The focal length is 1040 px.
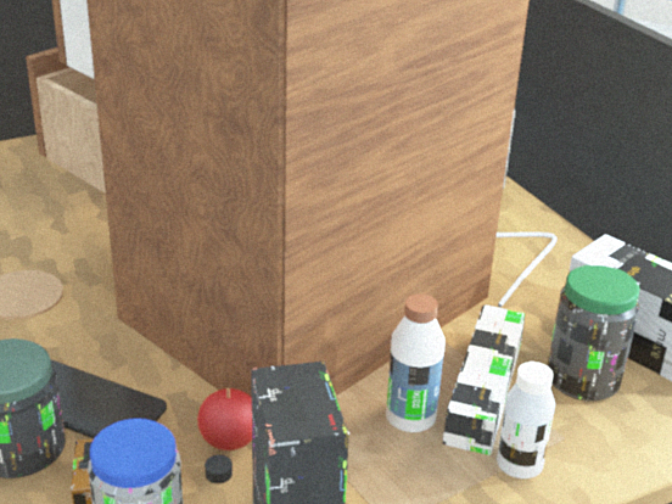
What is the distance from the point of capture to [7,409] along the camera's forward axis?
0.907 meters

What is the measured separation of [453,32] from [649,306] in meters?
0.363

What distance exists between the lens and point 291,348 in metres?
0.977

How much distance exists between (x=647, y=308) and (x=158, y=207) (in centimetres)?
51.7

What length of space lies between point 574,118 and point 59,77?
31.67 inches

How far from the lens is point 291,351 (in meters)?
0.979

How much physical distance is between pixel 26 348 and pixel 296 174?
0.304m

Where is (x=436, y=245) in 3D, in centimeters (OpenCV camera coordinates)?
(10.6, -0.7, 109.7)

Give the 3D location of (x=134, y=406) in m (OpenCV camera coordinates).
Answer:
(-0.202, 0.154, 1.034)

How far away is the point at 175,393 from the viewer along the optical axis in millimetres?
1065

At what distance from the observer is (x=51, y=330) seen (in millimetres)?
1148

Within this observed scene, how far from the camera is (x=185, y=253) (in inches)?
40.09

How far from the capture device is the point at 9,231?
4.333 ft

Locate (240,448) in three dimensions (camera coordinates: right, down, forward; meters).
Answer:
(-0.092, 0.190, 1.001)

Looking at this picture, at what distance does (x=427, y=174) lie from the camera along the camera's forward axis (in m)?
1.031

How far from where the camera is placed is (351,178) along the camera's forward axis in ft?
3.084
